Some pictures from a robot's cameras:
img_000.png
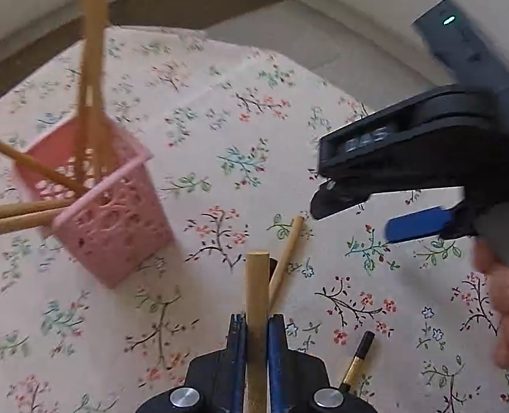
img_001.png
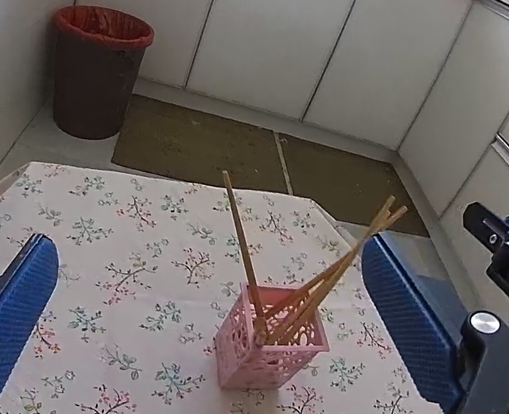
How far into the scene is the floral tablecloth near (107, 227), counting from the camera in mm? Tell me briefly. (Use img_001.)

Approximately 495 mm.

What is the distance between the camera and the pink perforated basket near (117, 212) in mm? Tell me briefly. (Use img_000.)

Maybe 214 mm.

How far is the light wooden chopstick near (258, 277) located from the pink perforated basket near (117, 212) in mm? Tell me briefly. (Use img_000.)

Estimated: 135 mm.

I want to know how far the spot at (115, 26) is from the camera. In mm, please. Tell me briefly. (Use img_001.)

That's 1002 mm.

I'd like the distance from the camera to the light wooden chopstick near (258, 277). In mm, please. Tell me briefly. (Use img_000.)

Approximately 111 mm.

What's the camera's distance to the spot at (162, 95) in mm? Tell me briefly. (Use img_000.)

About 376 mm.

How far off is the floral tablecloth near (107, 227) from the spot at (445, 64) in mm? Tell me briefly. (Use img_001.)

It's about 1231 mm.

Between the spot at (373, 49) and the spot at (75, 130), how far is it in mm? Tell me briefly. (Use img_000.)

Close to 850 mm.

